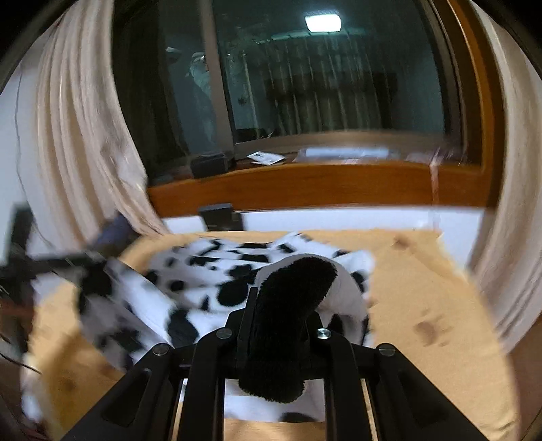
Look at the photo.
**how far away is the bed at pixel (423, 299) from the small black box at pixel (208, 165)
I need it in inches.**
21.4 inches

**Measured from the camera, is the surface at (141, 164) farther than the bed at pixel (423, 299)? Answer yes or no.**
yes

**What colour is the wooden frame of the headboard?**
brown

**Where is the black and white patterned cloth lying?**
on the bed

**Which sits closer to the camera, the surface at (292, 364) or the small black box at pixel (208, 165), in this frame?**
the surface at (292, 364)

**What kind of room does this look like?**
bedroom

